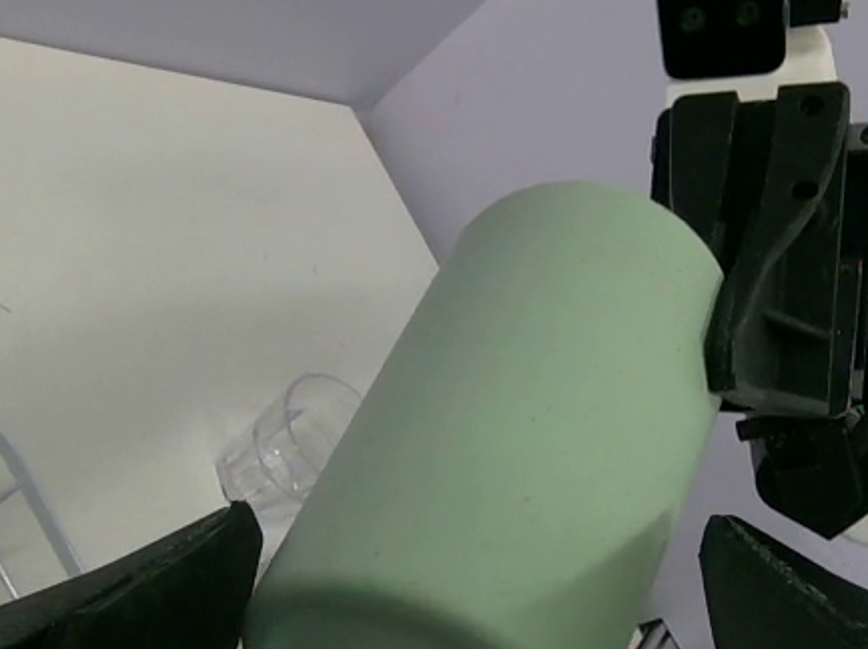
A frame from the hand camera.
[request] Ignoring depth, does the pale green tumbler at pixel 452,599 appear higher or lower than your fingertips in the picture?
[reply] Lower.
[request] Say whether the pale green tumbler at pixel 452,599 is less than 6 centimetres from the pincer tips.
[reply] Yes.
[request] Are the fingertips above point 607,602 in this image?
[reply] Yes.
